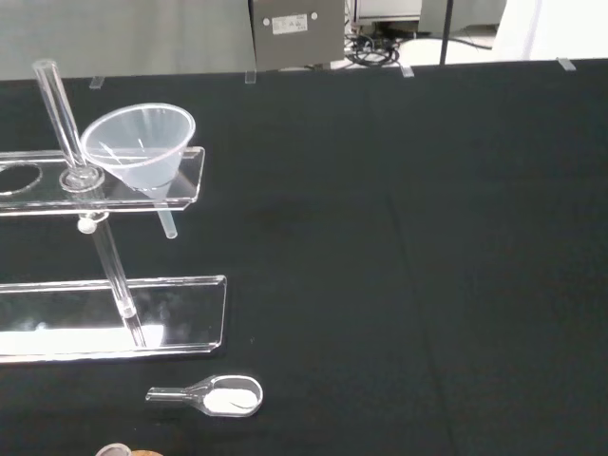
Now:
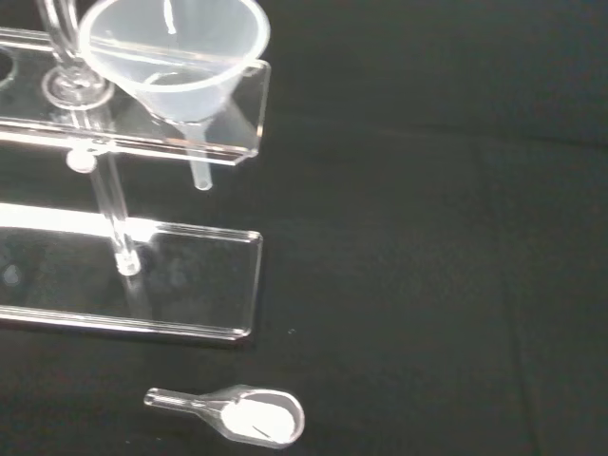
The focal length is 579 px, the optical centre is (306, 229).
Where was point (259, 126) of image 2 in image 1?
[198, 184]
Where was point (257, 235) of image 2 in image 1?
[223, 277]
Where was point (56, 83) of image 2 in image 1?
[67, 178]
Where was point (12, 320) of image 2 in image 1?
[45, 359]
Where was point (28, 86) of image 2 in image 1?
[50, 182]
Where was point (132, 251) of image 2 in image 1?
[128, 299]
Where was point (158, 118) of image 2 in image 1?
[133, 189]
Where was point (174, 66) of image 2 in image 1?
[142, 158]
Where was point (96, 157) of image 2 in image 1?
[97, 223]
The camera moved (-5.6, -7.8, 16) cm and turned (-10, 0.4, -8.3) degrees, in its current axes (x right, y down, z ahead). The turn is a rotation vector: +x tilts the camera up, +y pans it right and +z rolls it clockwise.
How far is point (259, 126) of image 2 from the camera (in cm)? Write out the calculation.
In image 1: (198, 184)
Lens distortion: small
Corrected for the turn = (198, 184) rotated by (10, -0.4, 8.3) degrees = (206, 64)
Shift in y = 64 − 126 = -62 px
Pixels from centre = 64 − 229 = -165 px
Depth = (focal length × move down − pixels from centre × move ahead) / shift = (579 × (-7.8) − (-165) × 16) / (-62) = (-4516.2 − (-2640)) / (-62) = -1876.2 / (-62) = 30.3 cm
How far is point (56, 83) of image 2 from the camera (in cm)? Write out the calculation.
In image 1: (67, 178)
Lens distortion: small
Corrected for the turn = (67, 178) rotated by (10, -0.4, 8.3) degrees = (71, 37)
Shift in y = 37 − 83 = -46 px
Pixels from centre = 37 − 229 = -192 px
Depth = (focal length × move down − pixels from centre × move ahead) / shift = (579 × (-7.8) − (-192) × 16) / (-46) = (-4516.2 − (-3072)) / (-46) = -1444.2 / (-46) = 31.4 cm
